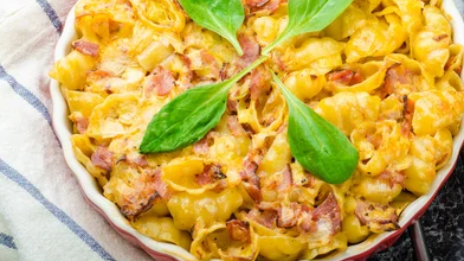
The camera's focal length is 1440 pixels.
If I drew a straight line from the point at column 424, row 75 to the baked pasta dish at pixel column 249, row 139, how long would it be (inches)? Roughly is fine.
4
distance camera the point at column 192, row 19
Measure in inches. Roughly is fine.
31
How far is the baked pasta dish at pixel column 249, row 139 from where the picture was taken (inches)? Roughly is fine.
31
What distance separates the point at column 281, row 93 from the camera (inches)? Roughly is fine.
31
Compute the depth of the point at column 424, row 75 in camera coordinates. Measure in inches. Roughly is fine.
31
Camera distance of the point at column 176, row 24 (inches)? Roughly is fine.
31
